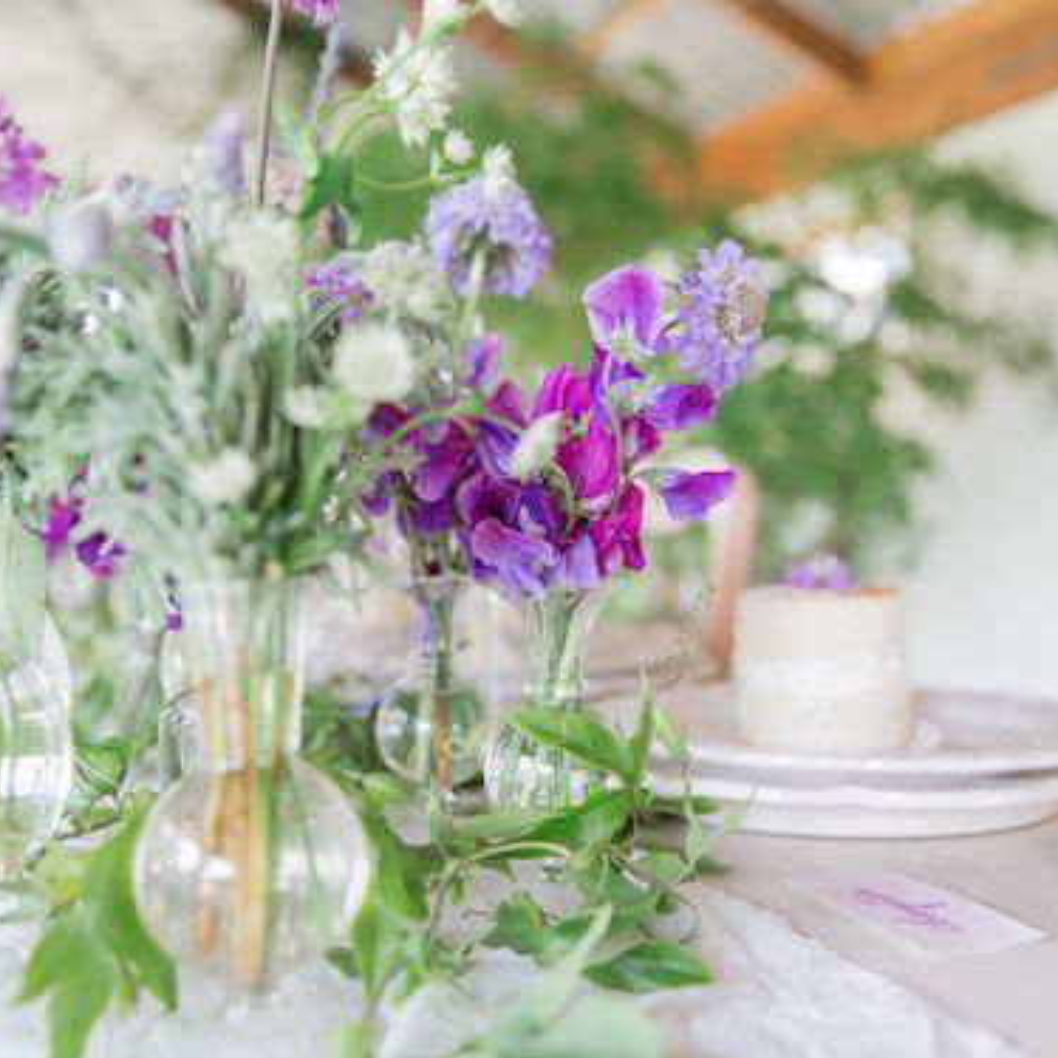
Along the camera's viewing axis, the stacked plate at x=920, y=776 is 99.9 centimetres out.
Between the place card and the clear glass vase at x=247, y=804, the one closer to the camera is the clear glass vase.
Depth-wise, of the vase neck at x=244, y=669 and the white plate at x=932, y=801, the nearer is the vase neck.
Of the place card and the vase neck at x=244, y=669, the one you would call bigger is the place card.
